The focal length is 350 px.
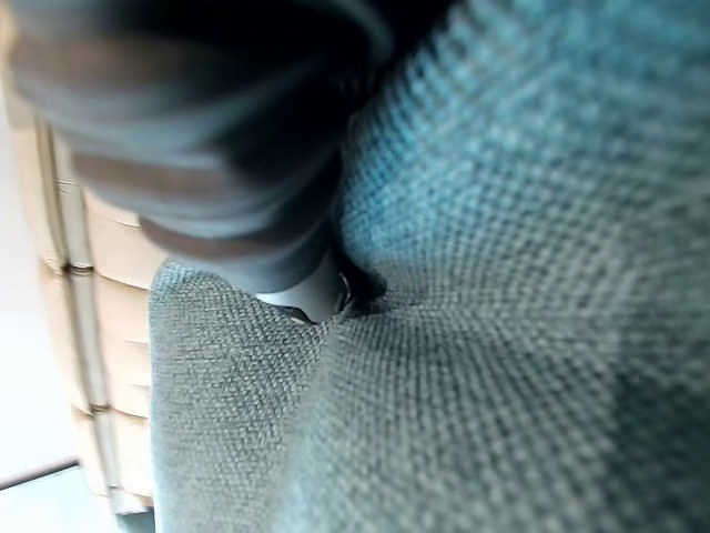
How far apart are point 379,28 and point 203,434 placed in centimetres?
10.8

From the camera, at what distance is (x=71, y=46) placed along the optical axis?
0.040 meters

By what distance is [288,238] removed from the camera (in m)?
0.077

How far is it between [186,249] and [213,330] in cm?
4.4

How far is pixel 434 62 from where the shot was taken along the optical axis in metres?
0.058

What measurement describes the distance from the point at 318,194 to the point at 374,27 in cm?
3.1

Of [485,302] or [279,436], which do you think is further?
[279,436]

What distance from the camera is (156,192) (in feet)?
0.198

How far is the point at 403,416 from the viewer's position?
0.070m

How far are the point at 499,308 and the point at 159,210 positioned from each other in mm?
67

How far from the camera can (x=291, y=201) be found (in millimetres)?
70

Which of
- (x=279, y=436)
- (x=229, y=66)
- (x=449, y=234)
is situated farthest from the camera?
(x=279, y=436)

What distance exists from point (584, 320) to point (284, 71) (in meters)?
0.062

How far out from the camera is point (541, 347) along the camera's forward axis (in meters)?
0.064

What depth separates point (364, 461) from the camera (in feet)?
0.230

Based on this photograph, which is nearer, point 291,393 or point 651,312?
point 651,312

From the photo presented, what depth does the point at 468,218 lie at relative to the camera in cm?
6.7

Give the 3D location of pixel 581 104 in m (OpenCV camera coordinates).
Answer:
(0.035, -0.026, 0.051)

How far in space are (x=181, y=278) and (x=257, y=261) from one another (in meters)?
0.059

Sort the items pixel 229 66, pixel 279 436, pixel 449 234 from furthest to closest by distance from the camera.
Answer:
1. pixel 279 436
2. pixel 449 234
3. pixel 229 66

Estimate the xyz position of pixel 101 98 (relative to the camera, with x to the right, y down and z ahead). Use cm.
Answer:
(-3.0, -2.4, 4.5)

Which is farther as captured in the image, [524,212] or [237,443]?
[237,443]

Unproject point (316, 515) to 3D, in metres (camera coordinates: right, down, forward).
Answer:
(-0.005, 0.048, 0.072)
